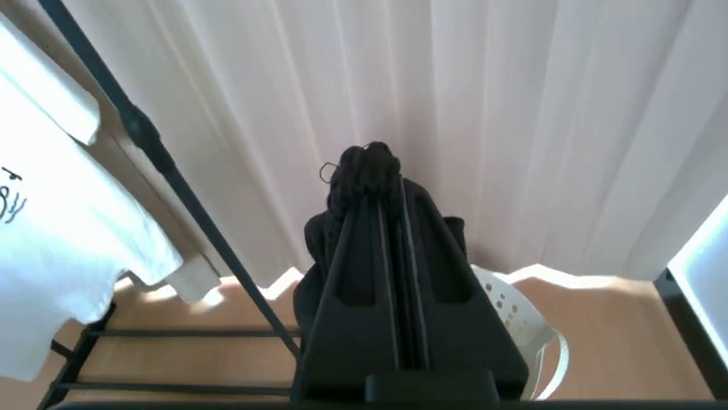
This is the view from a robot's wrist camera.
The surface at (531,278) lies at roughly 1.175 metres from the camera.
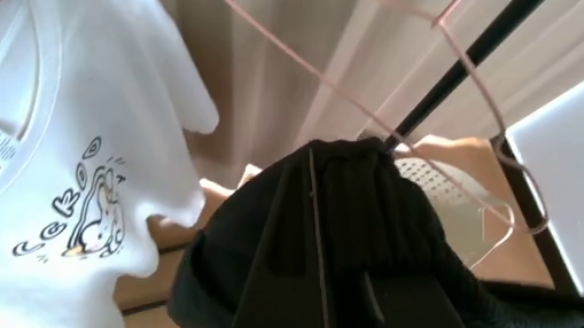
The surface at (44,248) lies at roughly 0.458 metres from the camera.
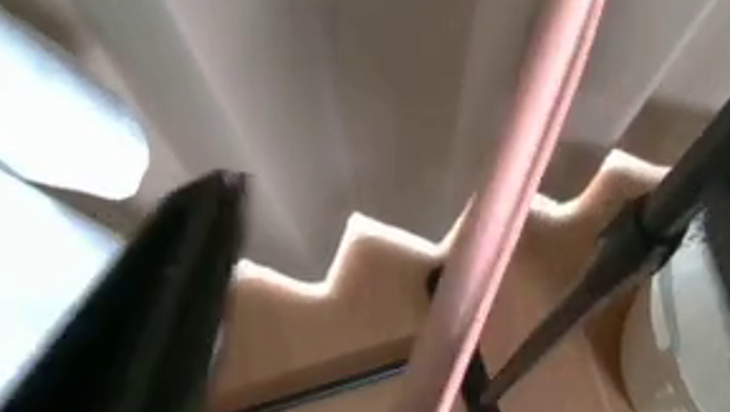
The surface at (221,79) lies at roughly 0.574 metres from the camera.
